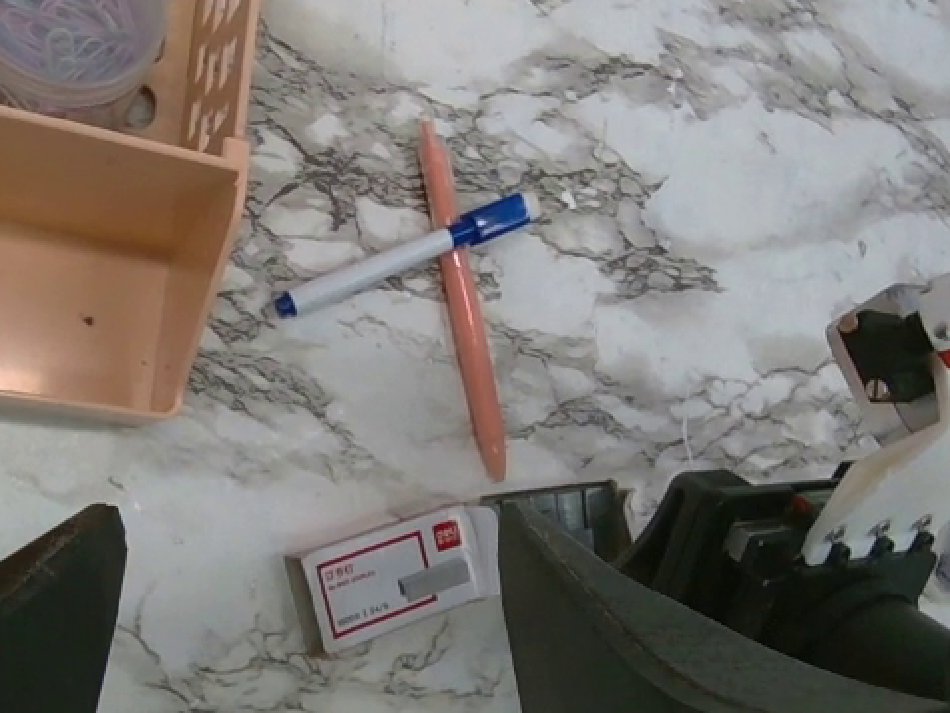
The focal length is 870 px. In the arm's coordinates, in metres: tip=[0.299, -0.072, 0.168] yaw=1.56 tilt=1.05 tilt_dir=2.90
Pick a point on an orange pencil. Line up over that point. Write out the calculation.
Orange pencil: pixel (433, 154)
Spot straight below the gripper: (149, 524)
Error right in the image: about 0.101 m
Error up in the image: about 0.144 m
Image right, in the arm's axes = (cos(yaw), sin(yaw)) = (cos(1.56), sin(1.56)) = (0.011, 1.000)
Image up, in the arm's axes = (-sin(yaw), cos(yaw)) = (-1.000, 0.011)
Move = error right * image right + error up * image up = 0.101 * (0.011, 1.000) + 0.144 * (-1.000, 0.011) = (-0.143, 0.103) m
Goal = tip + move = (0.299, -0.072) + (-0.143, 0.103) = (0.156, 0.031) m
Length of the move = sqrt((-0.143)^2 + 0.103^2) = 0.176 m
Already lined up (within 0.02 m)? 0.176 >= 0.02, so no
